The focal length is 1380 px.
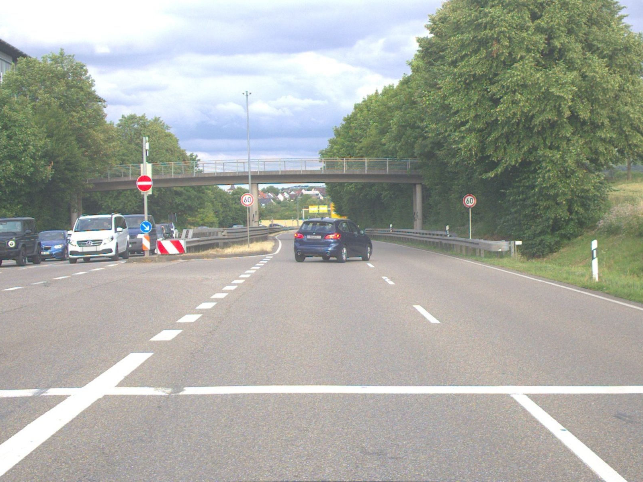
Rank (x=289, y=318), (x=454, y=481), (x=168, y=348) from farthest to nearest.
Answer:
(x=289, y=318) → (x=168, y=348) → (x=454, y=481)

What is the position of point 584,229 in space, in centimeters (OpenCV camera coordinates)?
(1035, -46, 5412)

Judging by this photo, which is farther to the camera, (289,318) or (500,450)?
(289,318)

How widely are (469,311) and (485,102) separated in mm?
32486

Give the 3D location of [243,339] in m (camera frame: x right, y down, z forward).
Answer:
(-0.97, 1.23, 17.23)

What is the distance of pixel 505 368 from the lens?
1383cm

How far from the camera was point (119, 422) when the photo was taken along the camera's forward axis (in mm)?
10267

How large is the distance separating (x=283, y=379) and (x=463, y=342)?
4.47 metres

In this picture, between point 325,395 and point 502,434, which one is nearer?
point 502,434

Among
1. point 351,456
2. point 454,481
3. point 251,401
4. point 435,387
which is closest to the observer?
point 454,481

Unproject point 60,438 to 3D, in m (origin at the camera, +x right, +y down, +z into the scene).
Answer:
(-1.79, 1.34, 9.43)

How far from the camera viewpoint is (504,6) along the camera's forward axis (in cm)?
5477

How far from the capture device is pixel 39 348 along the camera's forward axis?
636 inches

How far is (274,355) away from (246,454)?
624 centimetres

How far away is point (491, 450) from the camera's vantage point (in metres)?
8.95

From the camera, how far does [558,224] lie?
5433 centimetres

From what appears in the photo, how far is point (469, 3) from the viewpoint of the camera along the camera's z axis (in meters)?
59.4

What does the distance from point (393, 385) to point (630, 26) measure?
4634 centimetres

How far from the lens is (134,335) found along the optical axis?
58.9 ft

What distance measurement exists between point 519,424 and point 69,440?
3.23m

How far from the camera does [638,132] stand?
176ft

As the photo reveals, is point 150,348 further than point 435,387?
Yes

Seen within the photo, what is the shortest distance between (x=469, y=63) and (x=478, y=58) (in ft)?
1.45
